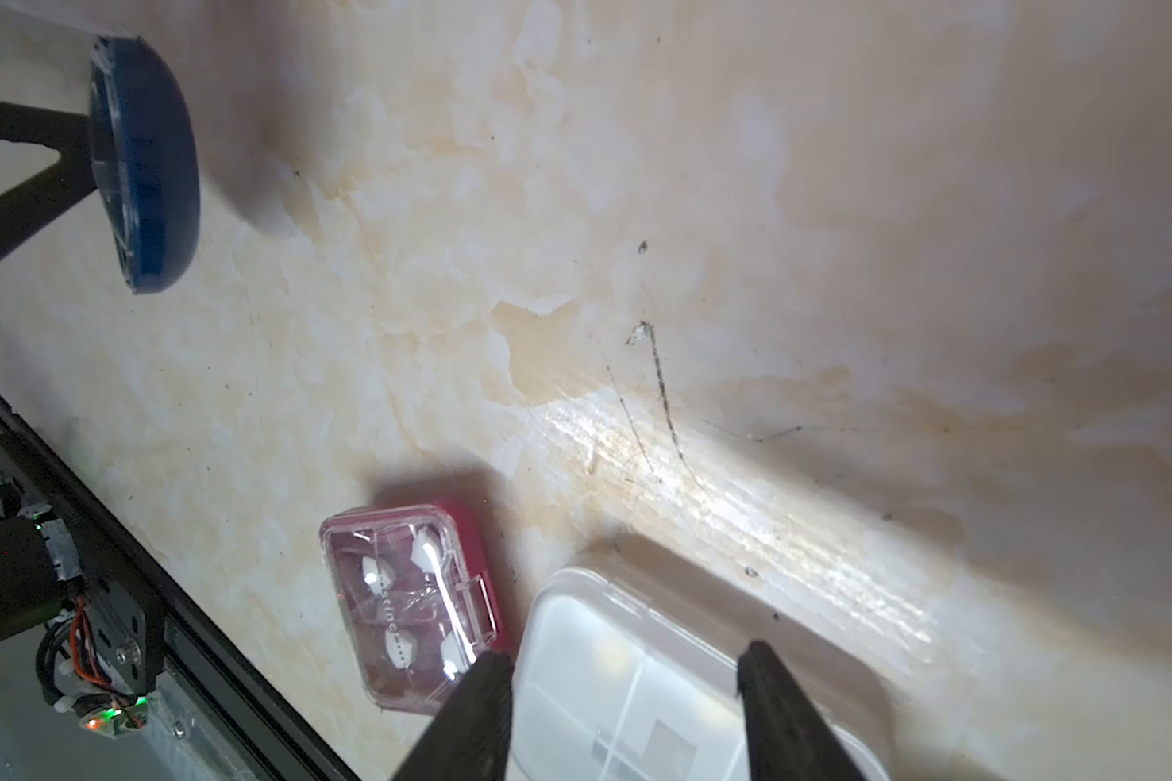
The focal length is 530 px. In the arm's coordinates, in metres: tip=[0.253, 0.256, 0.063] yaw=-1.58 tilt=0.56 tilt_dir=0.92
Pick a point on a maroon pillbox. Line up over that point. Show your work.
Maroon pillbox: at (410, 602)
Going straight down, the gripper lands at: (724, 556)
Gap right in the image: about -0.100 m
Gap up in the image: about -0.030 m
Image right, in the arm's axes = (cos(yaw), sin(yaw)) = (cos(-1.58), sin(-1.58)) = (-0.009, -1.000)
Image up, in the arm's axes = (-sin(yaw), cos(yaw)) = (1.000, -0.009)
Move = gap right * image right + gap up * image up = -0.100 * (-0.009, -1.000) + (-0.030) * (1.000, -0.009) = (-0.029, 0.100) m
New position = tip + move = (0.253, 0.256) + (-0.029, 0.100) = (0.224, 0.356) m
Length of the move = sqrt((-0.029)^2 + 0.100^2) = 0.104 m
Lined up to begin with (within 0.02 m)? 0.104 >= 0.02, so no
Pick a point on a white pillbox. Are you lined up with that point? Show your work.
White pillbox: at (624, 748)
Going straight down, the gripper lands at: (724, 556)
Gap right in the image: about -0.020 m
Gap up in the image: about -0.048 m
Image right, in the arm's axes = (cos(yaw), sin(yaw)) = (cos(-1.58), sin(-1.58)) = (-0.009, -1.000)
Image up, in the arm's axes = (-sin(yaw), cos(yaw)) = (1.000, -0.009)
Move = gap right * image right + gap up * image up = -0.020 * (-0.009, -1.000) + (-0.048) * (1.000, -0.009) = (-0.048, 0.020) m
New position = tip + move = (0.253, 0.256) + (-0.048, 0.020) = (0.205, 0.276) m
Length of the move = sqrt((-0.048)^2 + 0.020^2) = 0.052 m
Lined up (within 0.02 m)? 0.052 >= 0.02, so no
